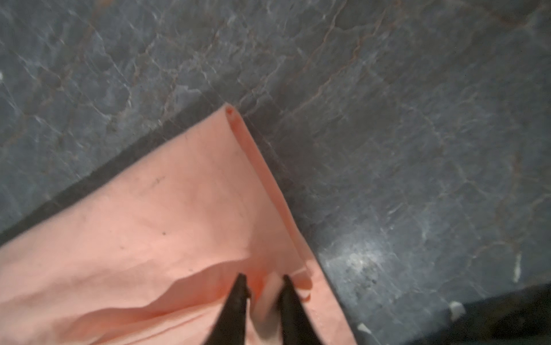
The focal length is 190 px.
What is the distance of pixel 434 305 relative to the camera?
10.1cm

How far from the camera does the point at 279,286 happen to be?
0.081m

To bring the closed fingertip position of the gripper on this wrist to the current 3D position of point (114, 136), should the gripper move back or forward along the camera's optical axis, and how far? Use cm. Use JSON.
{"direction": "forward", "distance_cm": 1.9}

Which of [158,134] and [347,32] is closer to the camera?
[347,32]

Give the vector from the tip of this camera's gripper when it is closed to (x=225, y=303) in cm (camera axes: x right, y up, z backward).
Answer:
(-1.3, 0.5, 2.2)

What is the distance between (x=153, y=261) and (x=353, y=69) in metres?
0.141

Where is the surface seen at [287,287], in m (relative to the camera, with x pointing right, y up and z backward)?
(0.011, -0.047, -0.085)

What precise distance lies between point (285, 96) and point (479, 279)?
0.128 meters

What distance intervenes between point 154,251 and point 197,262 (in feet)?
0.082

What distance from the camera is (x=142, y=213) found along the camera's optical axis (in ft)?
0.338

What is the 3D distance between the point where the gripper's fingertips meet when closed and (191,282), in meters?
0.045

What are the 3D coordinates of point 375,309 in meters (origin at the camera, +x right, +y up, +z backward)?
(0.062, -0.071, -0.106)

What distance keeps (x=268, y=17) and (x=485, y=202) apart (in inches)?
5.14

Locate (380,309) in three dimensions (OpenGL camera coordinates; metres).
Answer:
(0.064, -0.071, -0.106)

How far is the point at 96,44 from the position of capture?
10.5 cm

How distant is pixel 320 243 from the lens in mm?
105

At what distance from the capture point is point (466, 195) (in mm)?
91

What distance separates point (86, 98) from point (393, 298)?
20.2 centimetres

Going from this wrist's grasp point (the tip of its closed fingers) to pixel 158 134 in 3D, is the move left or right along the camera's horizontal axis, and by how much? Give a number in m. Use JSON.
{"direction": "left", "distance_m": 0.058}

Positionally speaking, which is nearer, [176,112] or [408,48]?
[408,48]

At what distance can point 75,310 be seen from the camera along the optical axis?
12.5cm

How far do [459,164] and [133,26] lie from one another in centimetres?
17.3

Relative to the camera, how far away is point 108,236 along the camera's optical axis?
109 millimetres

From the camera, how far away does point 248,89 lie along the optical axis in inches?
3.85
